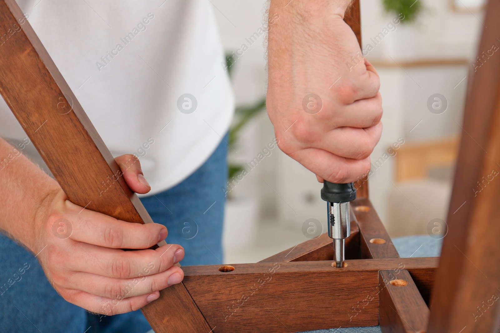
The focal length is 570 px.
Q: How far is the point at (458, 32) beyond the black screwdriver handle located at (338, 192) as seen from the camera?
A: About 6.6ft.
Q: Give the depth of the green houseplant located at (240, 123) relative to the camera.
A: About 6.5ft.
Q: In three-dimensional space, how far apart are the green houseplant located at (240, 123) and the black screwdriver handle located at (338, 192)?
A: About 4.9ft.
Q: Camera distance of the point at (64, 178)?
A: About 1.6ft.
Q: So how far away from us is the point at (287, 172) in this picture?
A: About 7.2ft.
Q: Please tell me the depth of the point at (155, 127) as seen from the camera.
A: About 2.6ft.
